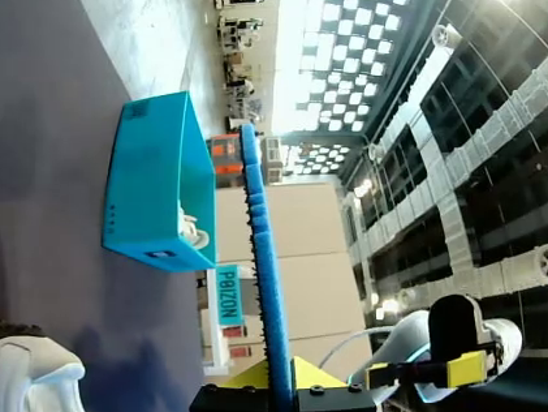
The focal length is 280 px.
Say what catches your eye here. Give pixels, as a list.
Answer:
- insole [263,260]

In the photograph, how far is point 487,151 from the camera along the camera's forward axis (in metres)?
4.345

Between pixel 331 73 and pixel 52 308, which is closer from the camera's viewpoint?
pixel 52 308

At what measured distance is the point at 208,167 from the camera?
0.795 meters

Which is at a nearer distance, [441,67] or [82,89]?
[82,89]

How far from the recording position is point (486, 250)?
461.0cm

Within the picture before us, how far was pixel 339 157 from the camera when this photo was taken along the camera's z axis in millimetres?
8893

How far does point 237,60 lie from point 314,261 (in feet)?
20.500

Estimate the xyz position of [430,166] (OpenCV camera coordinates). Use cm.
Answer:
(383.1, -112.8, 603.8)

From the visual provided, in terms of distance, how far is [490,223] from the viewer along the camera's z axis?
15.042 ft

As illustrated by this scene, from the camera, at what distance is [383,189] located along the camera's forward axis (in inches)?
323.44

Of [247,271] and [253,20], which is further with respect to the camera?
[253,20]

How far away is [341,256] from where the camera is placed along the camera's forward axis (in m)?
2.544

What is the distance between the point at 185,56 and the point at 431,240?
6.734 meters

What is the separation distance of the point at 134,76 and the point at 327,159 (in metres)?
7.398

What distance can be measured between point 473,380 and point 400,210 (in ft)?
25.409

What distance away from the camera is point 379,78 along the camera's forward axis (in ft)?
23.590

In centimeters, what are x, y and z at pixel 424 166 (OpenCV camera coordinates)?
(385.7, -116.5, 634.3)
